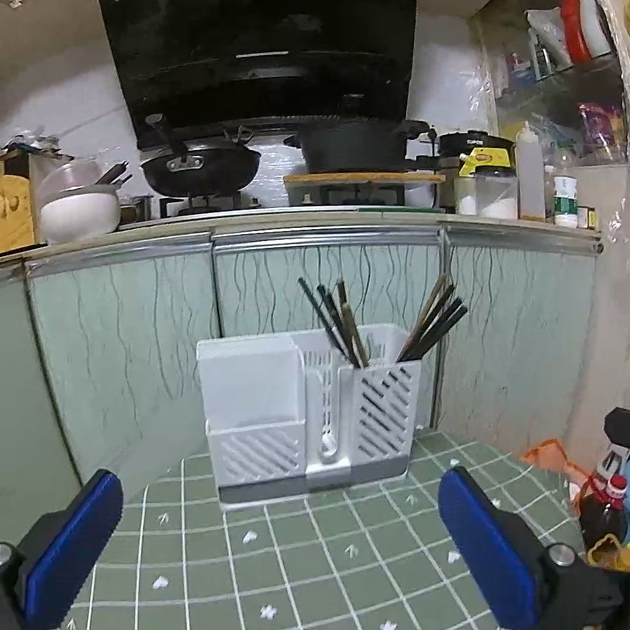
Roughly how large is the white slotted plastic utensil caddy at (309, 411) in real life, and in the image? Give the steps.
Actual span ≈ 23.8 cm
Edges: (206, 421), (416, 401)
Apparent span = sqrt((416 - 206)^2 + (421 - 401)^2) = 211 px
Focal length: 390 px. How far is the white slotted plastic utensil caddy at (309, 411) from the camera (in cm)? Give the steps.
Distance from the camera = focal length * actual span / apparent span = 390 * 23.8 / 211 = 44.0 cm
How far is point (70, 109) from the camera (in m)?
1.060
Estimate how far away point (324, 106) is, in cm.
100.3
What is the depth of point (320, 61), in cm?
85.7
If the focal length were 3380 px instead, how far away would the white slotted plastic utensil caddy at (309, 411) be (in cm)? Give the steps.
Distance from the camera = focal length * actual span / apparent span = 3380 * 23.8 / 211 = 381.3 cm
